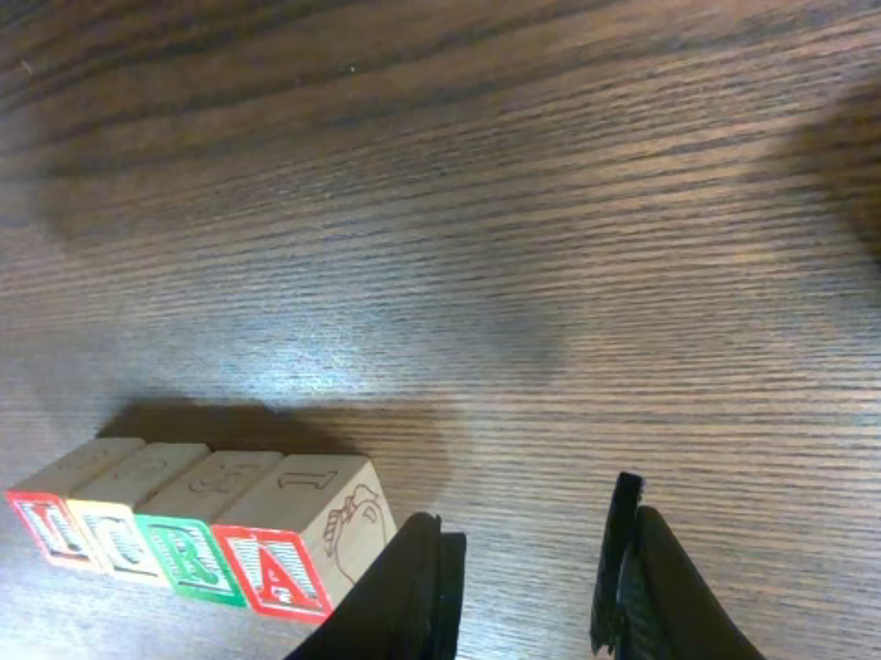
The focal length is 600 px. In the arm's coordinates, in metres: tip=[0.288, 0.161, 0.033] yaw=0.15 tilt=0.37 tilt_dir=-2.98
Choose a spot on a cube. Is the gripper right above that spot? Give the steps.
Cube: pixel (101, 505)
Where the gripper would land: (565, 411)
Offset right in the image ≈ -0.123 m
Offset up in the image ≈ -0.043 m
Image right, in the arm's axes = (cos(yaw), sin(yaw)) = (cos(0.15), sin(0.15)) = (0.989, 0.149)
Image up, in the arm's axes = (-sin(yaw), cos(yaw)) = (-0.149, 0.989)
Move = offset right * image right + offset up * image up = -0.123 * (0.989, 0.149) + (-0.043) * (-0.149, 0.989) = (-0.115, -0.061) m
Goal = tip + move = (0.288, 0.161) + (-0.115, -0.061) = (0.173, 0.100) m
Distance to move = sqrt((-0.115)^2 + (-0.061)^2) = 0.130 m
Lined up (within 0.02 m)? 0.130 >= 0.02, so no
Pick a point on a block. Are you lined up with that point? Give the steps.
Block: pixel (305, 530)
Where the gripper would land: (565, 411)
Offset right in the image ≈ -0.053 m
Offset up in the image ≈ -0.028 m
Image right, in the arm's axes = (cos(yaw), sin(yaw)) = (cos(0.15), sin(0.15)) = (0.989, 0.149)
Image up, in the arm's axes = (-sin(yaw), cos(yaw)) = (-0.149, 0.989)
Move = offset right * image right + offset up * image up = -0.053 * (0.989, 0.149) + (-0.028) * (-0.149, 0.989) = (-0.048, -0.036) m
Goal = tip + move = (0.288, 0.161) + (-0.048, -0.036) = (0.240, 0.125) m
Distance to move = sqrt((-0.048)^2 + (-0.036)^2) = 0.060 m
Lined up (within 0.02 m)? 0.060 >= 0.02, so no
